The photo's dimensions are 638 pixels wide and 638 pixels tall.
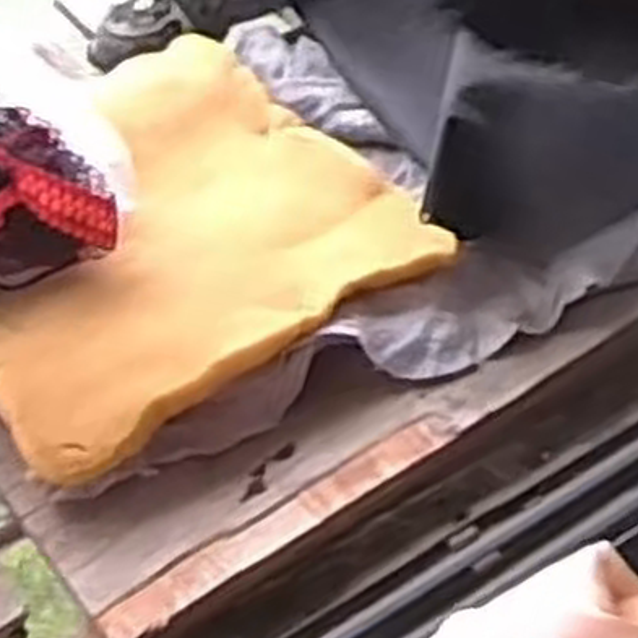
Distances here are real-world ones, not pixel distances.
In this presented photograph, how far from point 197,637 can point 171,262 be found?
0.218m

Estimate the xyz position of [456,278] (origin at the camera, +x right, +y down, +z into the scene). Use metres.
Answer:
(0.081, -0.024, 0.751)

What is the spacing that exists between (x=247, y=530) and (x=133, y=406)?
8.4 cm

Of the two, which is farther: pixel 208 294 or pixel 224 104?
pixel 224 104

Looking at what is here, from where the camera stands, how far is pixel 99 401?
650mm

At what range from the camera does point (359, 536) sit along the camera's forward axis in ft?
2.214

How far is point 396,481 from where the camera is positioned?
2.191ft

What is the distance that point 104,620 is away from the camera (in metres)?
0.606

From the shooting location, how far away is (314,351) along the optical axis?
70.1 centimetres

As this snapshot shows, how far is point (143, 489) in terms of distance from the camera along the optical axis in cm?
67.0

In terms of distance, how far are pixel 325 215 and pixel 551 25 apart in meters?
0.404

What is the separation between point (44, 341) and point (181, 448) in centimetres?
9.1

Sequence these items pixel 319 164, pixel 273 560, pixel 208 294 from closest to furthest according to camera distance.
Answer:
pixel 273 560 < pixel 208 294 < pixel 319 164

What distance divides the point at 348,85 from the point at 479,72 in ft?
0.653

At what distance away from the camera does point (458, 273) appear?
0.752 metres

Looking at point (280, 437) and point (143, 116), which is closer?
point (280, 437)

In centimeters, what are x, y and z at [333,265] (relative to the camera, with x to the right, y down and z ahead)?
(0.8, -3.0, 73.6)

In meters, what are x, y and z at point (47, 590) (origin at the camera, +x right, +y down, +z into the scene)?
(-0.134, 0.134, 0.638)

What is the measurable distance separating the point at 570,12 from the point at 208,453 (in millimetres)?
372

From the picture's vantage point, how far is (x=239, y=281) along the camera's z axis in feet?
2.382

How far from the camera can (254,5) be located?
1.035 meters

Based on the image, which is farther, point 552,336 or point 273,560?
point 552,336

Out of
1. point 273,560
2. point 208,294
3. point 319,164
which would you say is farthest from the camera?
point 319,164
